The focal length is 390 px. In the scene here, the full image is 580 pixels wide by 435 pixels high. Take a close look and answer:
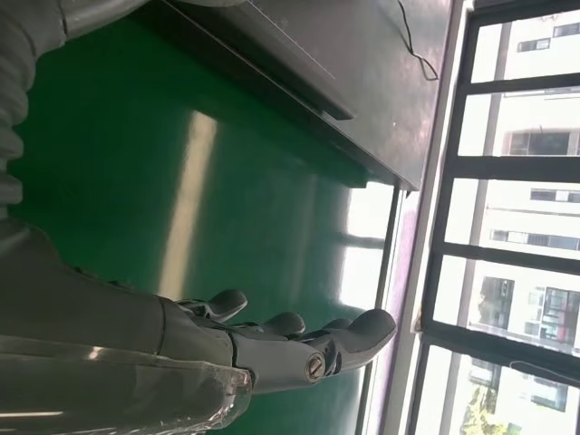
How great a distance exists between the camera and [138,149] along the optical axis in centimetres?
29.2

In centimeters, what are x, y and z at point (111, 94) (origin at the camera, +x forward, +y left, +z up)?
(27.1, 12.4, 8.5)

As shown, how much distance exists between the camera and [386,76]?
0.495 metres

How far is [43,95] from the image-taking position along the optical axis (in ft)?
0.776

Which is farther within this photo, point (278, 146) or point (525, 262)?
point (525, 262)

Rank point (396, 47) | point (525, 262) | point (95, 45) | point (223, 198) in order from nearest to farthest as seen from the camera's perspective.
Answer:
point (95, 45), point (223, 198), point (396, 47), point (525, 262)

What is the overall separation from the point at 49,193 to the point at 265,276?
0.237 metres

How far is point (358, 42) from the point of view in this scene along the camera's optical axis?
40.0cm

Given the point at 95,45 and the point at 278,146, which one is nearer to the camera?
the point at 95,45

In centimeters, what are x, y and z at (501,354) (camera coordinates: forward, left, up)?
(200.7, -110.0, -71.5)

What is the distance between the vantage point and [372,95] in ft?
1.545

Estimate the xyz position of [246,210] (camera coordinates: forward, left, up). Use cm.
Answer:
(39.3, 4.4, 0.7)

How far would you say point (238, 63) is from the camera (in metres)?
0.320

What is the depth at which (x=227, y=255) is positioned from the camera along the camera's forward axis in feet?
1.244

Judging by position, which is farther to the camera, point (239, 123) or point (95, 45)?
point (239, 123)

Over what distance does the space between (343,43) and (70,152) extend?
10.25 inches

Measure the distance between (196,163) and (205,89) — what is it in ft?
0.210

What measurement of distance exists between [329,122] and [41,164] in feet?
0.870

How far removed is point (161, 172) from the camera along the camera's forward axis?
310 millimetres

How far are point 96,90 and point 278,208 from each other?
0.726 feet

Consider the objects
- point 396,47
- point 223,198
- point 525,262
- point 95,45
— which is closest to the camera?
point 95,45

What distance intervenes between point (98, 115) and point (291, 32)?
158 mm

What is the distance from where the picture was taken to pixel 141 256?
302 millimetres
